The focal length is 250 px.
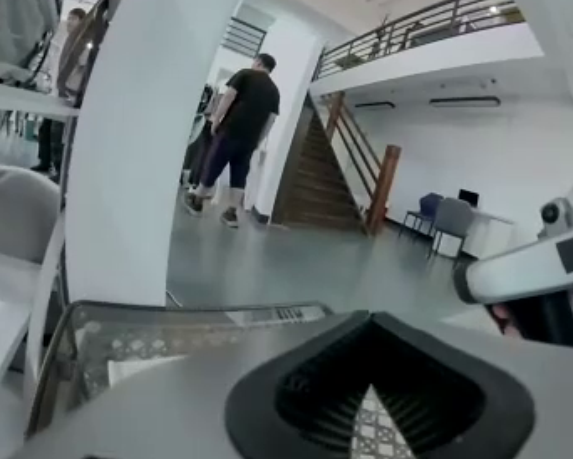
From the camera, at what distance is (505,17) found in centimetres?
153.4

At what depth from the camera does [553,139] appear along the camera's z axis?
1.765 m

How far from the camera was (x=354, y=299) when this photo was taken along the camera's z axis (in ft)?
5.053

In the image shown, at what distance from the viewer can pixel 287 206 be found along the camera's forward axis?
9.668ft

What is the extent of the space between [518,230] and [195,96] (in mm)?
3428

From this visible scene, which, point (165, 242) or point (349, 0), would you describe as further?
point (349, 0)

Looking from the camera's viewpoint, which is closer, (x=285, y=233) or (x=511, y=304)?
(x=511, y=304)

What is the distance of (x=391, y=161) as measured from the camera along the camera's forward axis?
9.446 ft

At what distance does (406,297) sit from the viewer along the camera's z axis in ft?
5.354

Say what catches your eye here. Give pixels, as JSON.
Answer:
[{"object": "basket", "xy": [87, 345]}]

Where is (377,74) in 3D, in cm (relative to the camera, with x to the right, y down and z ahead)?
(125.2, -233.9, 318.5)

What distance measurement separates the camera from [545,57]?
1089mm

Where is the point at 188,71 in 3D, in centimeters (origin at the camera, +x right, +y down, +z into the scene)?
(-20.2, -28.6, 43.7)

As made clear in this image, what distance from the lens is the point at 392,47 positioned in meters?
3.340

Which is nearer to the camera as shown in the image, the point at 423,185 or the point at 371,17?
the point at 423,185

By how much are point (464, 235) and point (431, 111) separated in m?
2.422

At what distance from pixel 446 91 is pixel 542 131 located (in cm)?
155.5

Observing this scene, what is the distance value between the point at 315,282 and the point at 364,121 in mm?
4308
